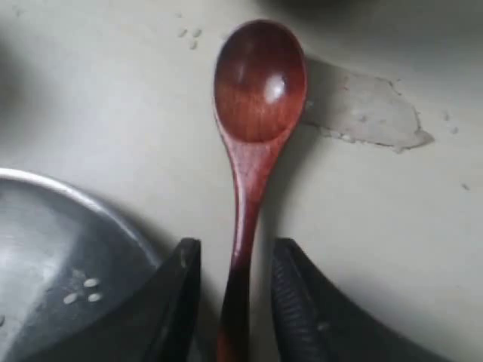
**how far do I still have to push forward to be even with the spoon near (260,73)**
The spoon near (260,73) is 5 cm ahead.

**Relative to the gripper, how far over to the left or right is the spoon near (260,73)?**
Best guess: 1 cm to the right.

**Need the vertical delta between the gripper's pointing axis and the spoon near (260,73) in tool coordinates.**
Move 5 cm up.

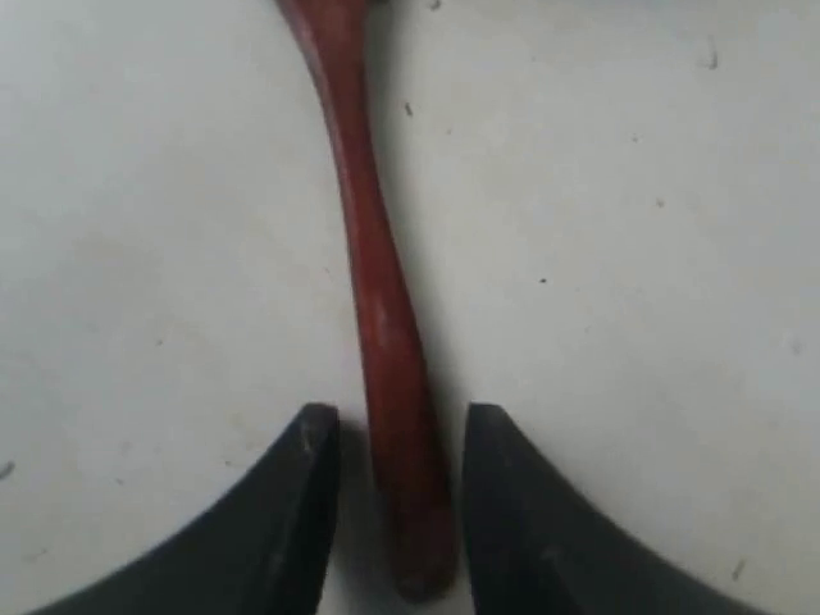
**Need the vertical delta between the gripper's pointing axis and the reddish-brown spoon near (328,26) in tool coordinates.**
Move 8 cm up.

